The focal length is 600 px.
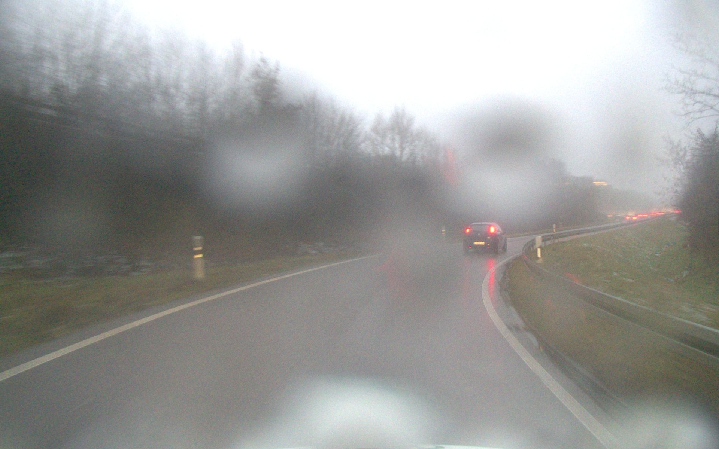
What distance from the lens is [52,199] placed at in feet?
62.3

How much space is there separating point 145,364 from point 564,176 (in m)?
9.45

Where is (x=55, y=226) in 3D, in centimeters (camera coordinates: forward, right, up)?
(1822, -932, -18)

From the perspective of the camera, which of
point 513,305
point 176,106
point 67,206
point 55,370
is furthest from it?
point 176,106

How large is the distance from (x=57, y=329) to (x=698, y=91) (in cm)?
2456

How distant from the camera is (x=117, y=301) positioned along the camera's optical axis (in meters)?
9.59

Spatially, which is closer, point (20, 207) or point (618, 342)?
point (618, 342)

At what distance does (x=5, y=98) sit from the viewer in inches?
677

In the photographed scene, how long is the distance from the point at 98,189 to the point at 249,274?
8.17 m

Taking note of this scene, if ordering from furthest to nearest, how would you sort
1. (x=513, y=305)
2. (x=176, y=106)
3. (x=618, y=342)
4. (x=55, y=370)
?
(x=176, y=106) → (x=513, y=305) → (x=618, y=342) → (x=55, y=370)

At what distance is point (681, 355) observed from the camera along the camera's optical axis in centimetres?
587

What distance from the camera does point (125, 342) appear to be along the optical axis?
6.67 m

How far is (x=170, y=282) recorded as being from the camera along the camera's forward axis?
12005mm

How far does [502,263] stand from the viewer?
12.7 m

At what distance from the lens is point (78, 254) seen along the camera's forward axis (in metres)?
17.4

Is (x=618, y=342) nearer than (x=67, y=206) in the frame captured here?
Yes

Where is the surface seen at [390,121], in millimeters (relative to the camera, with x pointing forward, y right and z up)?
(48474, 2045, 7590)

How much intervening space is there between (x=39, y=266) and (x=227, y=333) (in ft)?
34.3

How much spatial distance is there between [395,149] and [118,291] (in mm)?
40093

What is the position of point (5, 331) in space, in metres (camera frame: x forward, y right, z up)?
(6.71, -4.00, -1.17)

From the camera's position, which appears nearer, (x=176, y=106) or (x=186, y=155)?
(x=186, y=155)

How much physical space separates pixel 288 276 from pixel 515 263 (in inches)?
220

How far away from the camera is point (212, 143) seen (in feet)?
88.8
